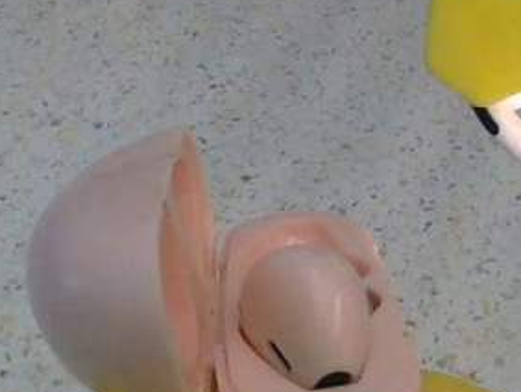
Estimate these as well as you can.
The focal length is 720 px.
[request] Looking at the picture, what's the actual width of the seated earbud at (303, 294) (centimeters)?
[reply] approximately 1.3cm
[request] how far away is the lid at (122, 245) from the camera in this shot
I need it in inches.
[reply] approximately 2.5in
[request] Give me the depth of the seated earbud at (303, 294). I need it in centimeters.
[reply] approximately 6.8cm
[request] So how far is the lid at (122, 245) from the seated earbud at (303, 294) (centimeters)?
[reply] approximately 1.7cm
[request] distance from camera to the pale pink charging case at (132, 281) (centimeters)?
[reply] approximately 6.1cm
